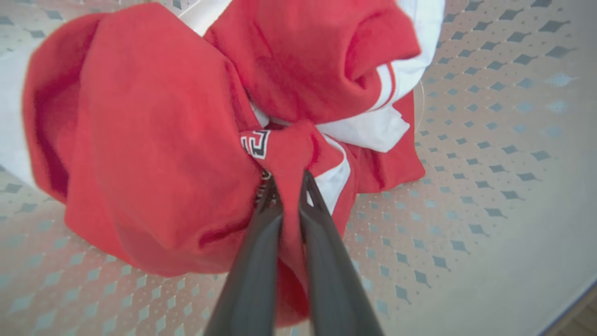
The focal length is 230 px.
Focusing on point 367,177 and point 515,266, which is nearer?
point 515,266

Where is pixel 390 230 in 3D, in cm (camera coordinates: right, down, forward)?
(5.6, 4.2, 13.8)

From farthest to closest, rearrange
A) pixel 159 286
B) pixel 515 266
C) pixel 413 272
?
pixel 159 286, pixel 413 272, pixel 515 266

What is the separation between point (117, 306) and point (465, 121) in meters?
0.234

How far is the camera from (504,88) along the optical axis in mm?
124

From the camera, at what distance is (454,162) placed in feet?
0.449

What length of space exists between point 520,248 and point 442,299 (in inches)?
1.48

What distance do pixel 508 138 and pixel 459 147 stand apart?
25 millimetres

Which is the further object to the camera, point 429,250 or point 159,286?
point 159,286

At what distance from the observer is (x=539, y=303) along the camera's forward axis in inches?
2.83

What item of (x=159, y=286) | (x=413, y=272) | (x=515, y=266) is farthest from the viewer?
(x=159, y=286)

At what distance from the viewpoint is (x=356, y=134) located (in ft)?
0.380

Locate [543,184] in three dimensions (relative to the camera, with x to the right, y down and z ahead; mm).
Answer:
(108, 10, 94)

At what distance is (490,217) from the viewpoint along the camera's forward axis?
103 mm

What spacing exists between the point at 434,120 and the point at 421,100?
23mm

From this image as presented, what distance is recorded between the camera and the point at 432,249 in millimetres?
112

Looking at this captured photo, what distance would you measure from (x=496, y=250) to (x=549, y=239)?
0.061ft

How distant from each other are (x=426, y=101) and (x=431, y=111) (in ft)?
0.037

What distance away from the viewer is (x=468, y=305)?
0.085 metres

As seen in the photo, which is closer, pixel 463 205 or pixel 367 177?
pixel 463 205

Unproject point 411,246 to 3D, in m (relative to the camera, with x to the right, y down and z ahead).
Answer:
(0.061, 0.046, 0.121)

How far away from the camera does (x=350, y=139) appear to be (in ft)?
0.387

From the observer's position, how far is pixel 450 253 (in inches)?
4.10
